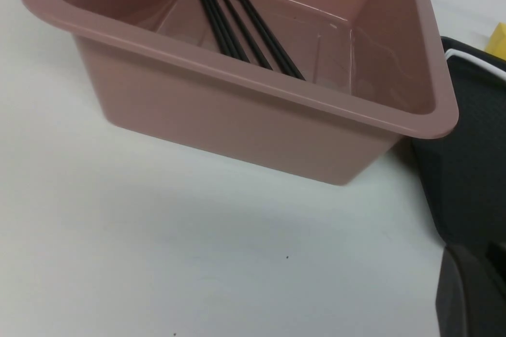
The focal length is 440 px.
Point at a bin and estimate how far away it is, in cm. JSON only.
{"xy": [240, 114], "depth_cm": 23.3}
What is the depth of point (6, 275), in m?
0.19
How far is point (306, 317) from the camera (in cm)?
22.1
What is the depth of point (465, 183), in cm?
32.4
